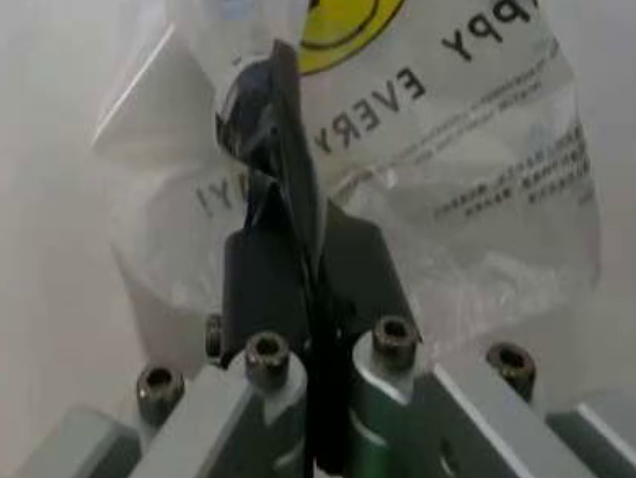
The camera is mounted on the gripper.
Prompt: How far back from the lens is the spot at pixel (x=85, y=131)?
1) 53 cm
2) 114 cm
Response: 1

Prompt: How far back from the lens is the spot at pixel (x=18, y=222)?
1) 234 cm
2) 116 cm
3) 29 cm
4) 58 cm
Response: 4

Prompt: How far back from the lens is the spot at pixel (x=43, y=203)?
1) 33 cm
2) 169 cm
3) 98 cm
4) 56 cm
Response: 4

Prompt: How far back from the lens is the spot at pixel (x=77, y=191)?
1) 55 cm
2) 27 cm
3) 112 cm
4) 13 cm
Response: 1

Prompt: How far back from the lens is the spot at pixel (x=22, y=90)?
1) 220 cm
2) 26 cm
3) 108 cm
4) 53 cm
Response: 4

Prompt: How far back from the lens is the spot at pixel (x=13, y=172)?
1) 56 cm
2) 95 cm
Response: 1

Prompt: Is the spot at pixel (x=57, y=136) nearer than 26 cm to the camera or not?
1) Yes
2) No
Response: 2

